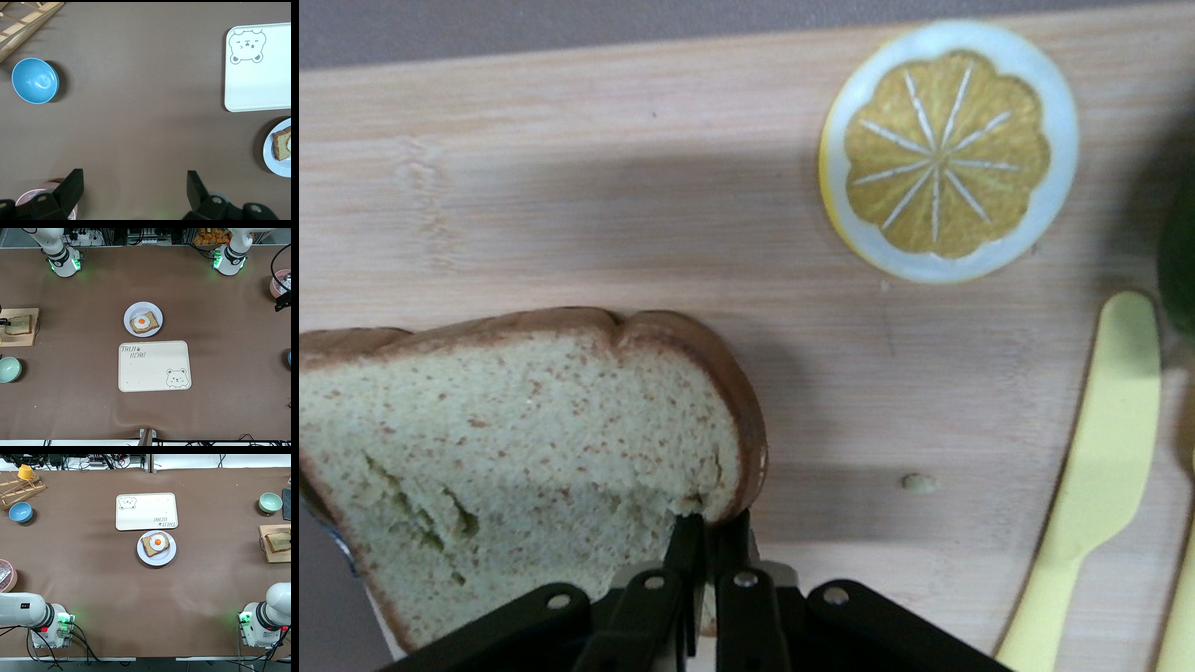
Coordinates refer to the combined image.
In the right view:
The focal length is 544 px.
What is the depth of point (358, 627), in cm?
22.2
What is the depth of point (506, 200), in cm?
14.4
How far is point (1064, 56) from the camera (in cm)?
11.9
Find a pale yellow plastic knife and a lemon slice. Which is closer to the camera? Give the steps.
Pale yellow plastic knife: at (1088, 477), depth ≈ 15.2 cm
Lemon slice: at (949, 149), depth ≈ 12.6 cm
Comparison: 12.6 < 15.2
Answer: lemon slice
